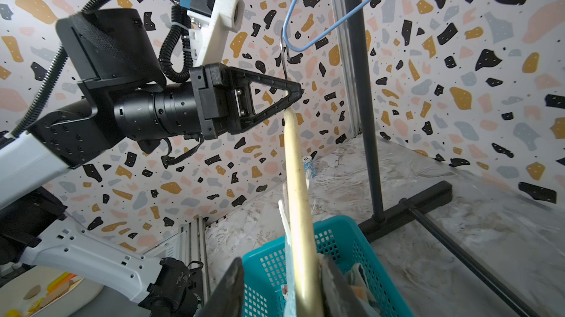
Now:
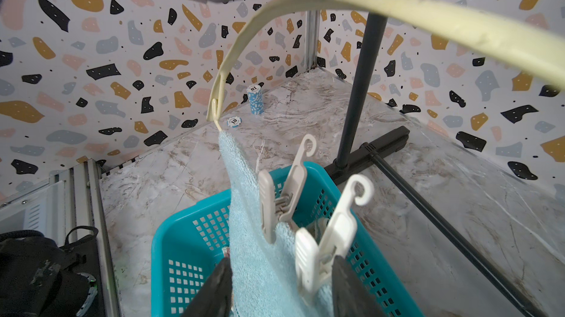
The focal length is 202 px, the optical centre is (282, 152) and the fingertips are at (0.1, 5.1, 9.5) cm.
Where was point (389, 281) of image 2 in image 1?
[405, 315]
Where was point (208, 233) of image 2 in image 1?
[270, 270]
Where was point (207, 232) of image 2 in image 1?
[270, 269]
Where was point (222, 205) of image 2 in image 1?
[279, 248]
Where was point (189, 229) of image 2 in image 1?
[257, 265]
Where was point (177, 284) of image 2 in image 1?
[249, 306]
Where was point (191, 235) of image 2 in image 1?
[259, 269]
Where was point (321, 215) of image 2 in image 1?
[359, 261]
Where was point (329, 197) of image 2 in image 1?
[360, 245]
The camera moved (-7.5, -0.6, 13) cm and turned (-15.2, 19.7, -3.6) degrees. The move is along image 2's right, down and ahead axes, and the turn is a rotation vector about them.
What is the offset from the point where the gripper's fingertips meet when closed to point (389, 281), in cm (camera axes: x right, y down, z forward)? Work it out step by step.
Same point in image 1: (405, 315)
Lens distortion: small
Without the rotation = (405, 315) rotated by (15.2, -19.7, 3.6) degrees = (307, 232)
Disparity in x = 307 - 389 = -82 px
Pixels from centre = 307 - 282 = 25 px
Depth = (focal length × move right - pixels from centre × move ahead) / disparity = (202 × (-7.5) - 25 × 13) / (-82) = (-1515 - 325) / (-82) = -1840 / (-82) = 22.4 cm
Right of the camera ≈ 11.9 cm
Down from the camera ≈ 13.4 cm
From the fingertips = (right, down, depth) - fingertips = (11.9, 13.4, 22.4) - (0.1, 5.1, 9.5) = (11.8, 8.3, 12.9) cm
Is that point where the fingertips would close? no
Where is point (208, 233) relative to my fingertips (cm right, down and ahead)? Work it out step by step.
Same point in image 1: (270, 270)
Lens distortion: small, but non-square pixels can throw off triangulation
Depth ≈ 32.0 cm
Right of the camera ≈ -11.7 cm
Down from the camera ≈ 12.0 cm
From the fingertips = (right, down, depth) - fingertips = (-11.7, 12.0, 32.0) - (0.1, 5.1, 9.5) = (-11.8, 6.9, 22.5) cm
Is that point where the fingertips would close? no
